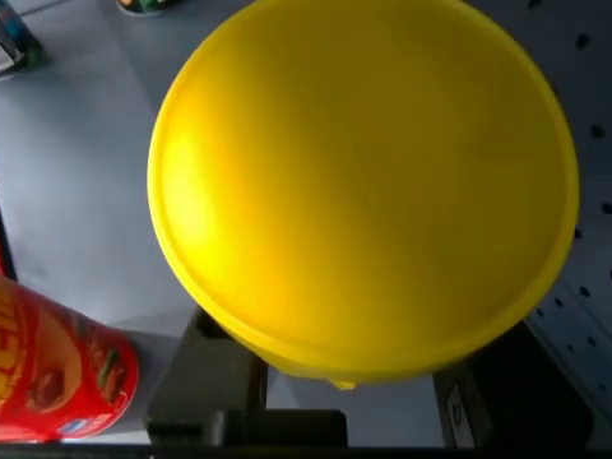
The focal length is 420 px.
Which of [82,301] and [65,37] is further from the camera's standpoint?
[65,37]

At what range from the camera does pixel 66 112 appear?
348 millimetres

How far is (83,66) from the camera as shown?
37.2cm

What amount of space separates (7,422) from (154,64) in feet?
1.02

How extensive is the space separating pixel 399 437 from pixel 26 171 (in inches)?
12.80

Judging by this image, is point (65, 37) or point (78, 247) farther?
point (65, 37)

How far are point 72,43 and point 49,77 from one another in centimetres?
4.3

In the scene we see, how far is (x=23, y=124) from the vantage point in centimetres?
34.1

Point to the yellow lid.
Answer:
(362, 191)

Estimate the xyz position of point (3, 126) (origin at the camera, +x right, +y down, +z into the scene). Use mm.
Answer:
(-247, -84, 340)

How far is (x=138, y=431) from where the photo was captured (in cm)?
24.2

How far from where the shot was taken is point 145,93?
0.36 m

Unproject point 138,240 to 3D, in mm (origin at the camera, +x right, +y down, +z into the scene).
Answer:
(-119, 8, 295)

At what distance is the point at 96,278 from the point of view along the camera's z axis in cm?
28.2

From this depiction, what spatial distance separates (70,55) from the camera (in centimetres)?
37.8

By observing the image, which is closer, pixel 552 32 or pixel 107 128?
pixel 552 32

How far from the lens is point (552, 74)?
184 mm

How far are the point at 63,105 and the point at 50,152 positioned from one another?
0.161 ft
